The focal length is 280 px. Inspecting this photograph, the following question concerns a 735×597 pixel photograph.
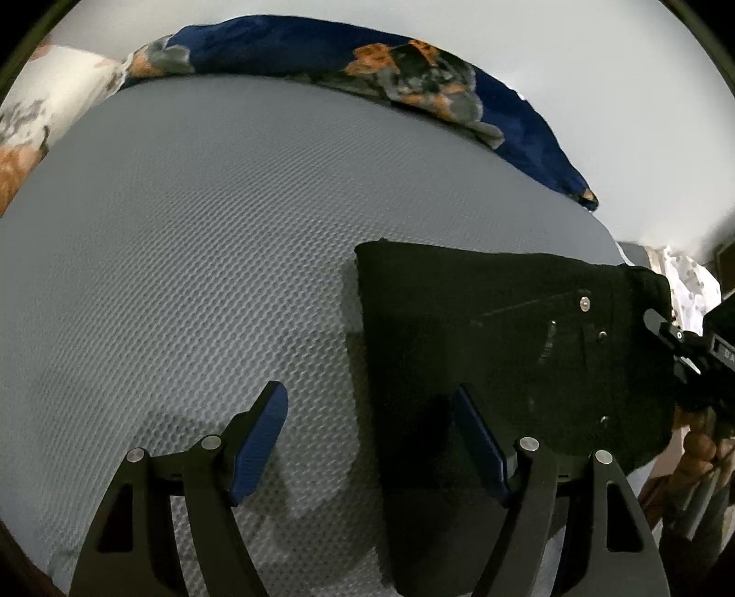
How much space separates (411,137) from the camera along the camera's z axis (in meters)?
0.328

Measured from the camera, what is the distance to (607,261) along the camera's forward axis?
0.434 meters

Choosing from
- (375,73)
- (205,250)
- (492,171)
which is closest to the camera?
(205,250)

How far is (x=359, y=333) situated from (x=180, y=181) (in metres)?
0.198

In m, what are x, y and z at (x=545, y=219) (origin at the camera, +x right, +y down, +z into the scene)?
(0.277, -0.141, 0.366)

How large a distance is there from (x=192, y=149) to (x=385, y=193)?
0.198m

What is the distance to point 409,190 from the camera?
0.870 feet

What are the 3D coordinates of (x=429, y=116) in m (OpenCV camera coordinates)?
(0.103, -0.326, 0.388)

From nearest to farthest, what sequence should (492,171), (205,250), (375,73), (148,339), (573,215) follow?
(148,339)
(205,250)
(375,73)
(492,171)
(573,215)

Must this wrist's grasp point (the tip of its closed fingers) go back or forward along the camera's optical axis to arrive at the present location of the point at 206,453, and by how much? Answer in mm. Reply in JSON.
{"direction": "back", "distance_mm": 64}

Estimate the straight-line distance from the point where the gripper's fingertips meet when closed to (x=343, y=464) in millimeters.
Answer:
55

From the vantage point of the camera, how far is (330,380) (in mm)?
162

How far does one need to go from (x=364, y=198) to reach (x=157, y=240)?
174 mm

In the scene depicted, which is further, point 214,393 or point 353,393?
point 353,393

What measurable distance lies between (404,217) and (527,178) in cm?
35.0

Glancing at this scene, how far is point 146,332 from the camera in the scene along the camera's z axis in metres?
0.132

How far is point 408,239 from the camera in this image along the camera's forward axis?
0.232 m

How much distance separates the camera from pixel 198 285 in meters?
0.156

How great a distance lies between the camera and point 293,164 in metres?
0.229

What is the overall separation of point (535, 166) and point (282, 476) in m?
0.582

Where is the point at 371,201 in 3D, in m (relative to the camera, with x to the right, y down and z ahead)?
(0.002, -0.096, 0.238)

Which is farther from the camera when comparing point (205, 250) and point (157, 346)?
point (205, 250)

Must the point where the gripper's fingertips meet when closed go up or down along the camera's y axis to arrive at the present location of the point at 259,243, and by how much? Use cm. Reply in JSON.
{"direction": "up", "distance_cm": 8.1}

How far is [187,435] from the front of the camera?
119 millimetres

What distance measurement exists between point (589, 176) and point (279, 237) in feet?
2.438

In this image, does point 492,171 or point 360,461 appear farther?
point 492,171

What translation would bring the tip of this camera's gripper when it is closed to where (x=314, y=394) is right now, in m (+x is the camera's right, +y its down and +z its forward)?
(-0.031, 0.014, 0.024)
